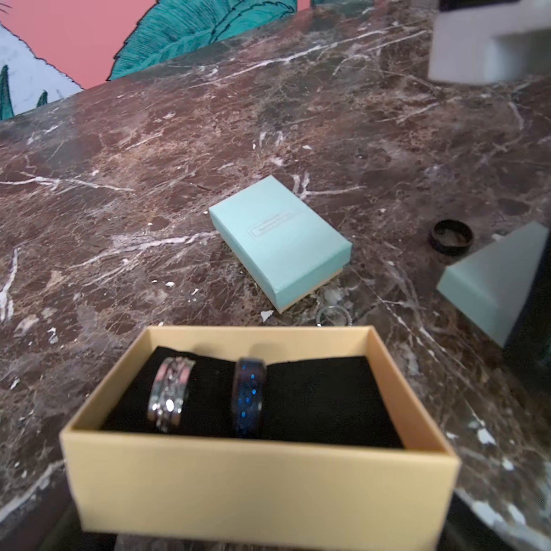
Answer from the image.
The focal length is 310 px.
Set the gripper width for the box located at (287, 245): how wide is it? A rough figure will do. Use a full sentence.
The physical width of the box located at (287, 245) comes out to 5 centimeters.
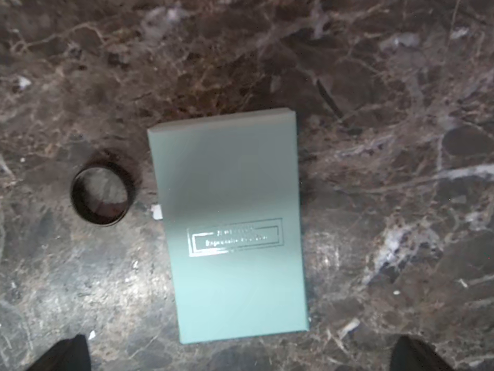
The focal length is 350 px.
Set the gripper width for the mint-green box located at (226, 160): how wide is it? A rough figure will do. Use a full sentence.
The physical width of the mint-green box located at (226, 160) comes out to 5 centimeters.
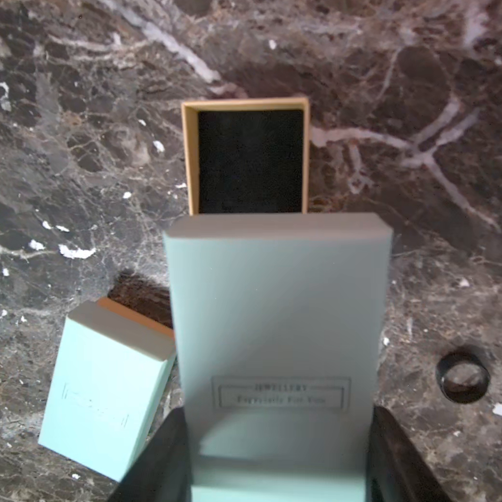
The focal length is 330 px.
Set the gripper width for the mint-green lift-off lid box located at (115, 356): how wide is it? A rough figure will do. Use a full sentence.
The physical width of the mint-green lift-off lid box located at (115, 356) comes out to 5 centimeters.
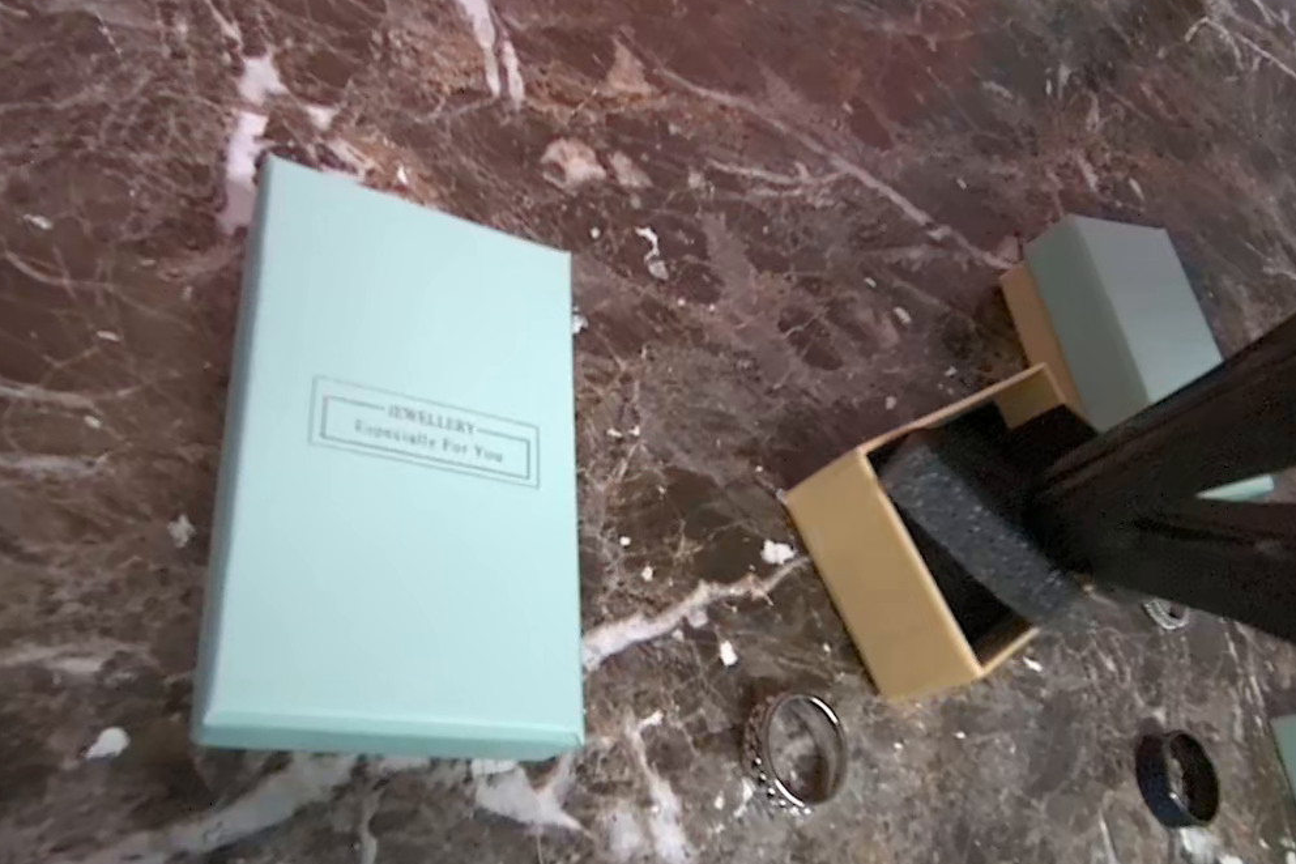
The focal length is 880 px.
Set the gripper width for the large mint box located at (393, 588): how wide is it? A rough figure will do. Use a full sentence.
The physical width of the large mint box located at (393, 588) comes out to 5 centimeters.
